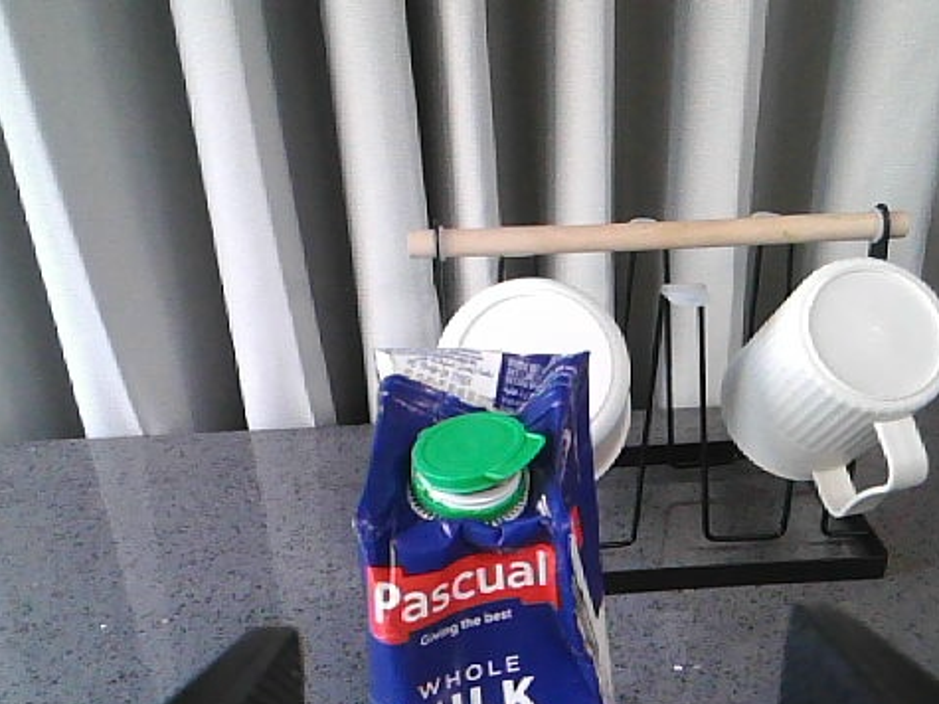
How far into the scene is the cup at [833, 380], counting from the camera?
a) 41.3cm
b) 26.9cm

a) 41.3cm

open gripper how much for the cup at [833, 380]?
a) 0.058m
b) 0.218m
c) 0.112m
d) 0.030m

c) 0.112m

